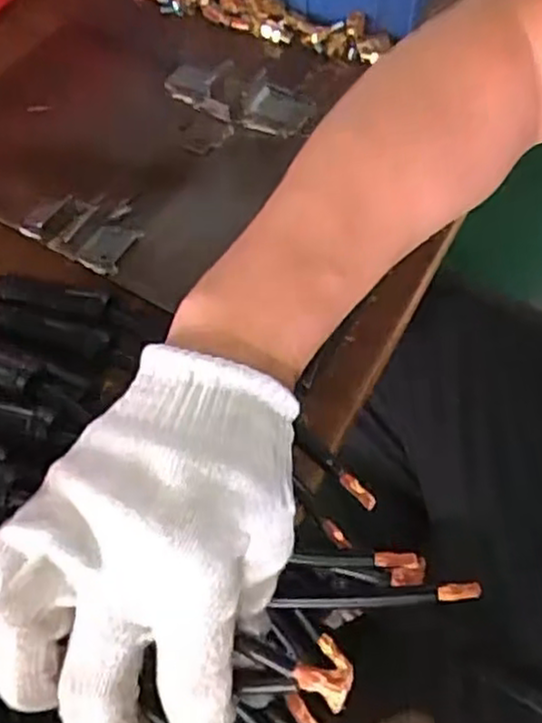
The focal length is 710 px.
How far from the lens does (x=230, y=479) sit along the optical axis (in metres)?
0.275

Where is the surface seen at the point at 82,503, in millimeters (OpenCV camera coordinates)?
(-70, 52, 273)

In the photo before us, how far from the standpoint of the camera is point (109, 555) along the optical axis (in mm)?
263

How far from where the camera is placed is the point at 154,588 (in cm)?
26.0

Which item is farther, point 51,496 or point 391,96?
point 391,96

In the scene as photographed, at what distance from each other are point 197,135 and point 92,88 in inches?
3.74

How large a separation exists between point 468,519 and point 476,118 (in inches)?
12.48

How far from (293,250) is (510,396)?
0.319 meters

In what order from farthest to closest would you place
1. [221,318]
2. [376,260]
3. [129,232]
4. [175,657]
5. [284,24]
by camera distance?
1. [284,24]
2. [129,232]
3. [376,260]
4. [221,318]
5. [175,657]

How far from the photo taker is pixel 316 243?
31.9 cm

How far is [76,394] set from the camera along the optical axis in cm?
36.1

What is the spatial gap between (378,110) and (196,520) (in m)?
0.218

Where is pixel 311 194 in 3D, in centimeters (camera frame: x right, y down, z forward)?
(1.9, -7.9, 32.9)

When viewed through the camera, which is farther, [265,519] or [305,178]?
[305,178]

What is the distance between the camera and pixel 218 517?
0.267 metres

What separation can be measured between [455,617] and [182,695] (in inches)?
11.56

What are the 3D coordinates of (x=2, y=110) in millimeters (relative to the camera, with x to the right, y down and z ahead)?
(-182, -170, 476)

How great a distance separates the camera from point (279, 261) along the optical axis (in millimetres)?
315

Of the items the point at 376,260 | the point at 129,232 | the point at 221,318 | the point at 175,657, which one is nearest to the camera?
the point at 175,657

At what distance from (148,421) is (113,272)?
142 mm

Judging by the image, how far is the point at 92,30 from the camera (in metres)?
0.538

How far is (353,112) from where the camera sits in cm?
34.9

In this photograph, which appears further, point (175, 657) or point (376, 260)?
point (376, 260)
